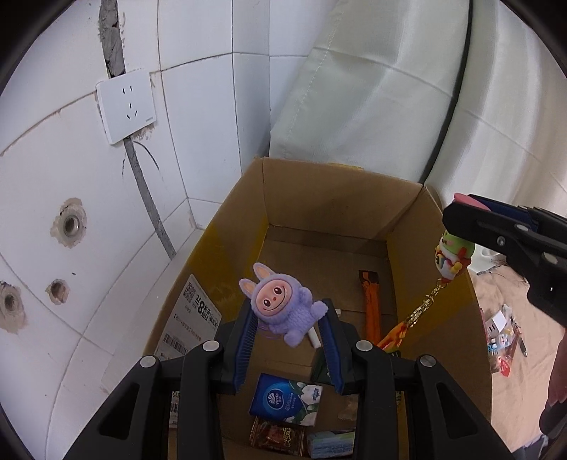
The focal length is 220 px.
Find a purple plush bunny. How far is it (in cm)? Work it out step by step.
Pixel: (280, 302)
Opposite edges: (258, 283), (310, 328)
Size in pixels = sqrt((310 - 258)^2 + (328 - 283)^2) = 69 px
Actual size: about 3.4 cm
Distance from the camera = focal length * actual size / size in pixels = 220 * 3.4 / 69 = 10.8 cm
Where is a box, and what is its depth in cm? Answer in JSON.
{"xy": [319, 224], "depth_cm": 34.9}
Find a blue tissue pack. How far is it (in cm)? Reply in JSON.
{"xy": [280, 400], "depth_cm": 19.5}
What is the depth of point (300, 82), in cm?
21.7
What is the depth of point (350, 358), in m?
0.073
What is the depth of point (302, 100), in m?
0.227
